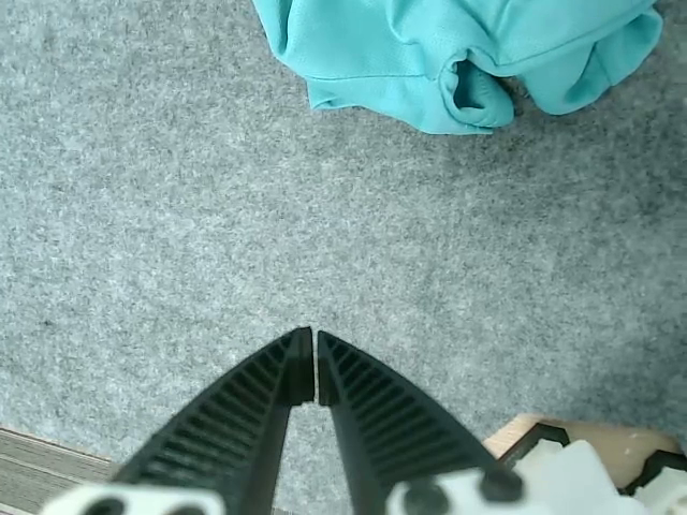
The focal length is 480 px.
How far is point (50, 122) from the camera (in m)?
0.269
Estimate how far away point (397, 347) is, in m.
0.245
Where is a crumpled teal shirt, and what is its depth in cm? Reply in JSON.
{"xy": [429, 48], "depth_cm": 18.3}
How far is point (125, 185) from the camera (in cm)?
26.4
